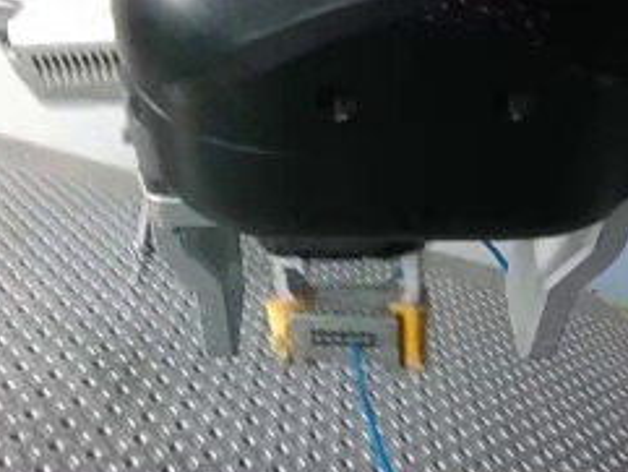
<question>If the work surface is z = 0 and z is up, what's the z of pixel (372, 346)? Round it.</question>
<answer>6 in</answer>
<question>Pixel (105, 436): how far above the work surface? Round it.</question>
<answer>0 in</answer>
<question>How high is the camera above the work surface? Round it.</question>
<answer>12 in</answer>
